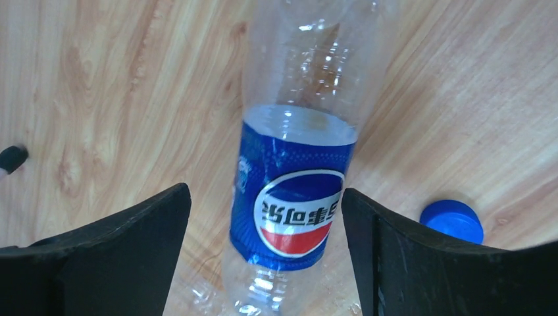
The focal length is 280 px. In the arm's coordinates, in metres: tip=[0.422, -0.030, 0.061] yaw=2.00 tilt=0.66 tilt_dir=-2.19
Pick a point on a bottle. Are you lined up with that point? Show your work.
Bottle: at (320, 41)
Going straight down, the gripper lands at: (264, 190)
Offset right in the image ≈ 0.018 m
Offset up in the image ≈ 0.074 m
Image right, in the arm's axes = (cos(yaw), sin(yaw)) = (cos(2.00), sin(2.00)) = (-0.416, 0.909)
Image up, in the arm's axes = (-sin(yaw), cos(yaw)) = (-0.909, -0.416)
Move = offset right × image right + offset up × image up = 0.018 × (-0.416, 0.909) + 0.074 × (-0.909, -0.416) = (-0.075, -0.014) m
New position = tip + move = (0.422, -0.030) + (-0.075, -0.014) = (0.347, -0.044) m
Distance to move = √((-0.075)² + (-0.014)²) = 0.076 m
Lined up (within 0.02 m)? 0.076 ≥ 0.02, so no
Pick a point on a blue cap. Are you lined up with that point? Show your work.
Blue cap: at (448, 216)
Going straight down, the gripper lands at: (264, 190)
Offset right in the image ≈ 0.092 m
Offset up in the image ≈ -0.016 m
Image right, in the arm's axes = (cos(yaw), sin(yaw)) = (cos(2.00), sin(2.00)) = (-0.416, 0.909)
Image up, in the arm's axes = (-sin(yaw), cos(yaw)) = (-0.909, -0.416)
Move = offset right × image right + offset up × image up = 0.092 × (-0.416, 0.909) + (-0.016) × (-0.909, -0.416) = (-0.024, 0.090) m
New position = tip + move = (0.422, -0.030) + (-0.024, 0.090) = (0.398, 0.060) m
Distance to move = √((-0.024)² + 0.090²) = 0.093 m
Lined up (within 0.02 m)? 0.093 ≥ 0.02, so no
